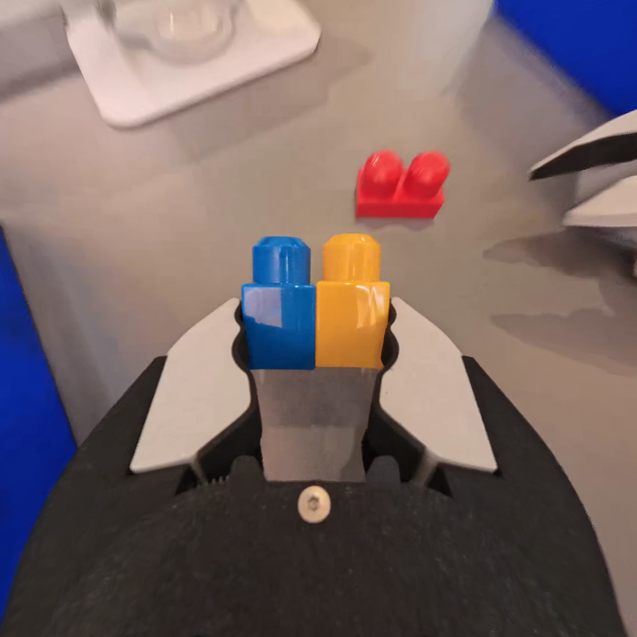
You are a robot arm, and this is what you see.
Need depth of point x=39, y=383 from the camera.
A) 0.167 m B) 0.023 m C) 0.086 m D) 0.045 m
=> A)
Need depth of point x=570, y=199 from the camera.
A) 0.102 m B) 0.047 m C) 0.473 m D) 0.219 m
=> D)
Need depth of point x=101, y=181 from the camera.
A) 2.370 m B) 1.087 m C) 0.499 m D) 0.229 m
=> D)
Need depth of point x=138, y=227 from the camera.
A) 0.152 m B) 0.216 m C) 0.307 m
=> B)
Need depth of point x=78, y=129 from the camera.
A) 0.245 m B) 0.435 m
=> A)
Need depth of point x=27, y=424 from the camera.
A) 0.208 m B) 0.144 m
=> B)
I'm wondering how far point x=481, y=207 is from point x=138, y=227.
A) 0.418 m B) 0.187 m C) 0.279 m D) 0.125 m
=> C)
Estimate how far point x=101, y=181 lies from point x=570, y=199 in the physical scene.
A) 0.393 m B) 0.773 m
=> A)
